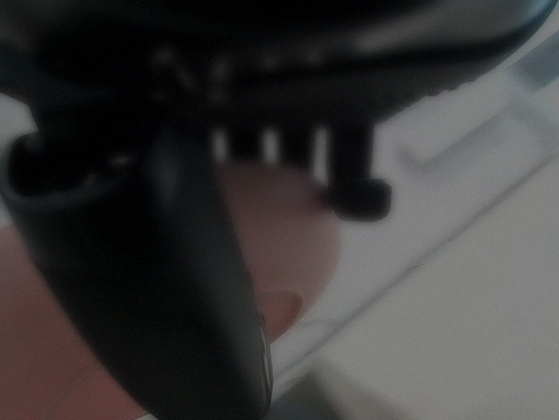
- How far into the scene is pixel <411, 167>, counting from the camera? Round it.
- 65 cm
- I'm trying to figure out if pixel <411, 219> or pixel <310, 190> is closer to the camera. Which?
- pixel <310, 190>
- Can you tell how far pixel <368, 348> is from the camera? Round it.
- 45 cm
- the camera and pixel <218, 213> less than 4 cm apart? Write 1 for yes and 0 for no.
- 0
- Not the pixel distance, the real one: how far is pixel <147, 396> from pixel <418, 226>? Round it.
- 61 cm
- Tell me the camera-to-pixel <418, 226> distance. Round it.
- 61 cm
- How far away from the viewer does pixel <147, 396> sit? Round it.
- 7 cm
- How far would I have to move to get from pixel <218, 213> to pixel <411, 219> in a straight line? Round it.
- 61 cm
